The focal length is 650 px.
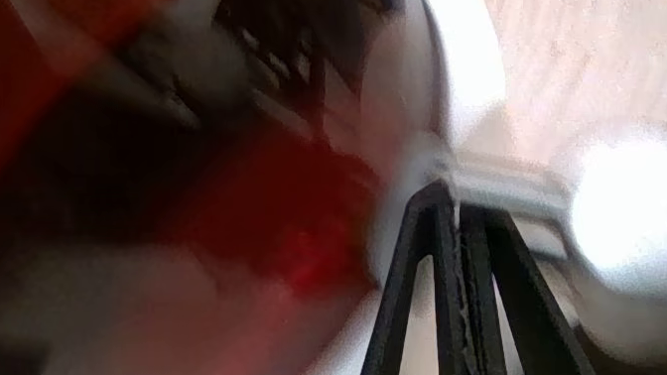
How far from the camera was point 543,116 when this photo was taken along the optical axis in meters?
0.42

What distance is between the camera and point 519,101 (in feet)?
1.40

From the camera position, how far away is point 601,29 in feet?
1.40

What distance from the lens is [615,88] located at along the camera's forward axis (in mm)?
404

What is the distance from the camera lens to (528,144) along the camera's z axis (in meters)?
0.41

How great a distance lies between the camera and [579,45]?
0.43 m
